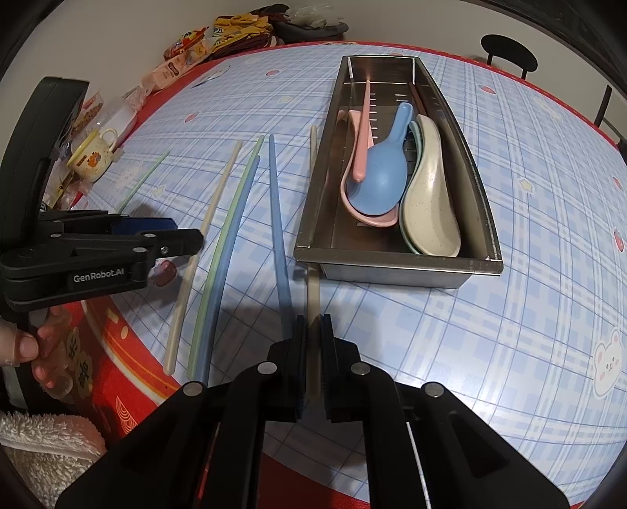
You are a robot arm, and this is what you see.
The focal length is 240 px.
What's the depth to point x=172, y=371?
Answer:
It's about 135 millimeters away.
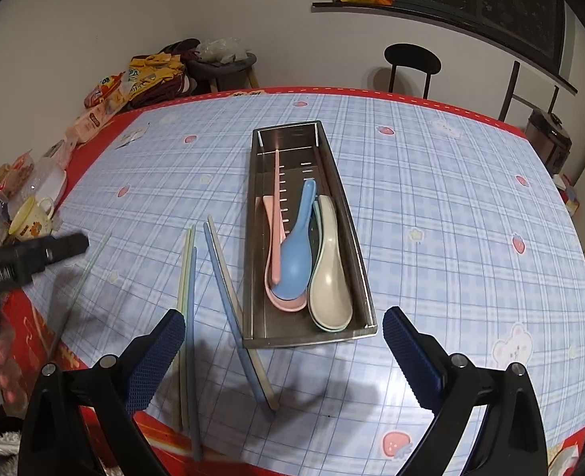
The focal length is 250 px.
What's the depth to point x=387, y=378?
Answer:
It's about 171 millimeters away.
